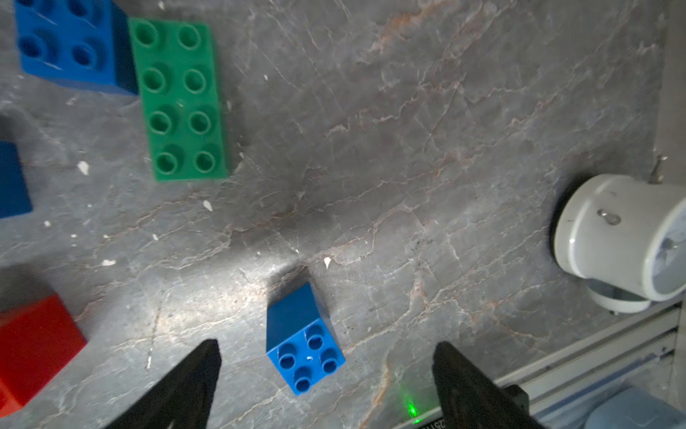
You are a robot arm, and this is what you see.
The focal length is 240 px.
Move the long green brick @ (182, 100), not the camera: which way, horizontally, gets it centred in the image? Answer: Right.
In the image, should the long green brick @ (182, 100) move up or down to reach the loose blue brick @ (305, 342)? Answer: Down.
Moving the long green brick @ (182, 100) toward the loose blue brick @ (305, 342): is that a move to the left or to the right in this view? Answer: Right.
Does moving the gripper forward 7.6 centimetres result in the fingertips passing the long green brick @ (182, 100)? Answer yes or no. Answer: Yes.
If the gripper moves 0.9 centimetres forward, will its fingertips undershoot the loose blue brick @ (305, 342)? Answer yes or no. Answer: Yes.
